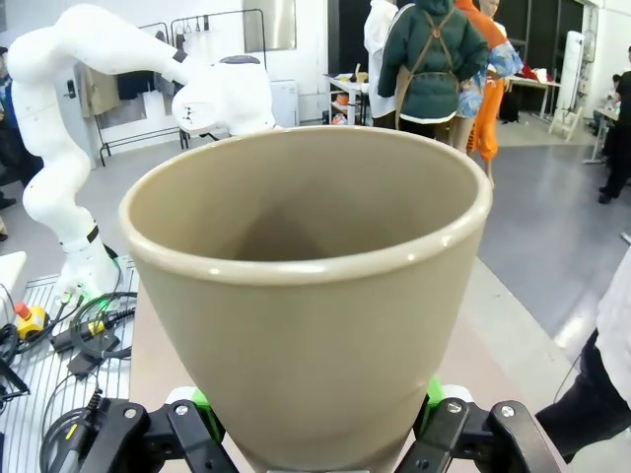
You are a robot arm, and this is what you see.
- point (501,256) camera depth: 206.9 cm
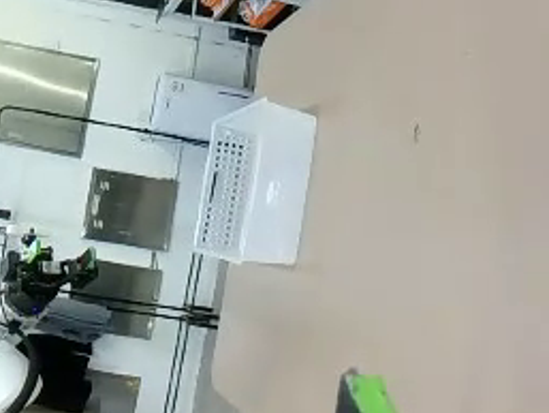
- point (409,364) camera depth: 67.0 cm
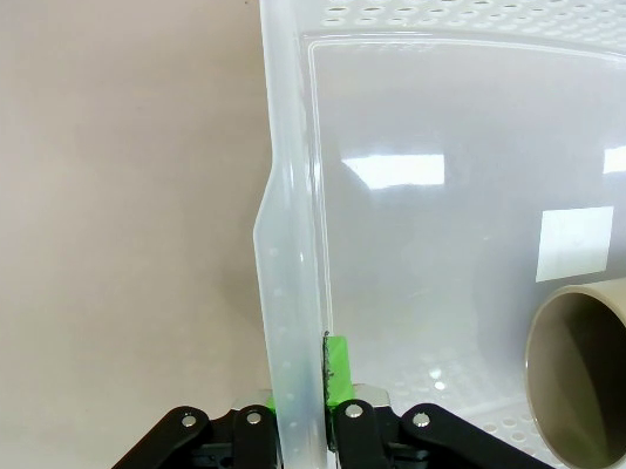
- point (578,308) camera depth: 19.9 cm
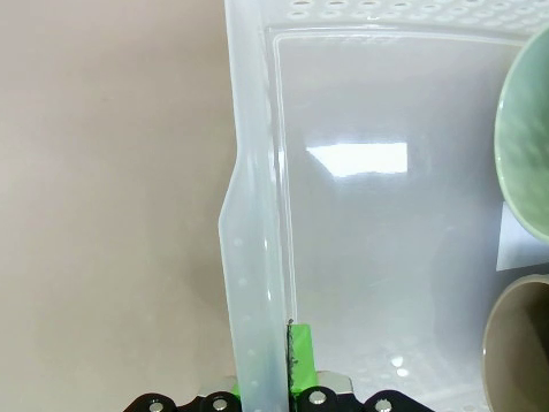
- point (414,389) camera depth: 21.4 cm
